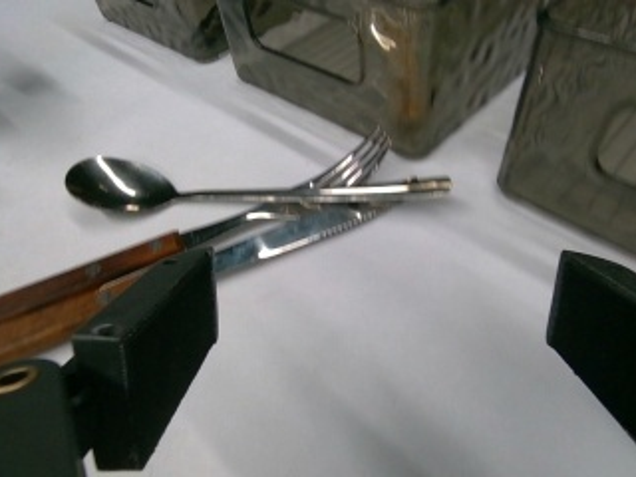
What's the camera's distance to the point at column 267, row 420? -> 14.4 cm.
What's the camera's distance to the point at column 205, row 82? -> 29.1 cm.
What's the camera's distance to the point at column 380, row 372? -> 14.9 cm.
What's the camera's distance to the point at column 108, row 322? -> 6.5 cm.
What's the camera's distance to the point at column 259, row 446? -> 13.9 cm.
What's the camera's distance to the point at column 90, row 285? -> 18.0 cm.
